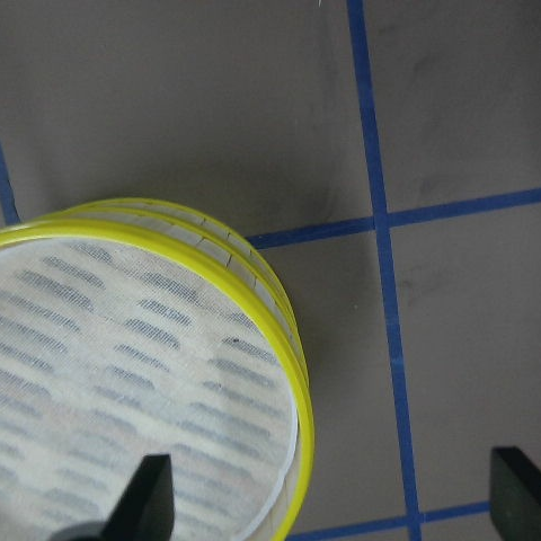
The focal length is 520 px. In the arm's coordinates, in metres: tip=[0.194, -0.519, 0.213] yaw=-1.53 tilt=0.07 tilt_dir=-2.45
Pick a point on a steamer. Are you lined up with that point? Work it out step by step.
Steamer: pixel (118, 384)
Going straight down, the gripper lands at: (304, 355)
Gap right in the image: about -0.100 m
Gap up in the image: about -0.019 m
Image right, in the arm's axes = (cos(yaw), sin(yaw)) = (cos(-1.53), sin(-1.53)) = (0.041, -0.999)
Image up, in the arm's axes = (-sin(yaw), cos(yaw)) = (0.999, 0.041)
Move = gap right * image right + gap up * image up = -0.100 * (0.041, -0.999) + (-0.019) * (0.999, 0.041) = (-0.023, 0.099) m
Goal = tip + move = (0.194, -0.519) + (-0.023, 0.099) = (0.171, -0.420) m
Length of the move = sqrt((-0.023)^2 + 0.099^2) = 0.102 m
Lined up (within 0.02 m)? 0.102 >= 0.02, so no
